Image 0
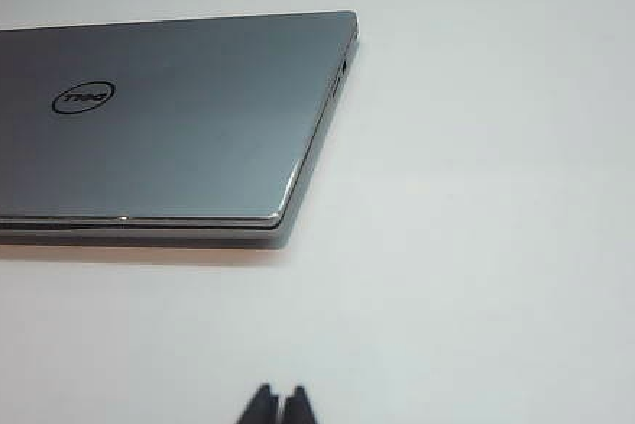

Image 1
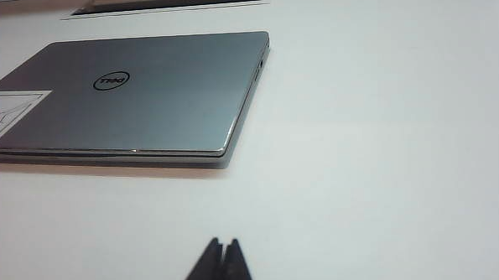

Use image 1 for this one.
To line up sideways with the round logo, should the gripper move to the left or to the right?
left

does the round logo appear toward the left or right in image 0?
left

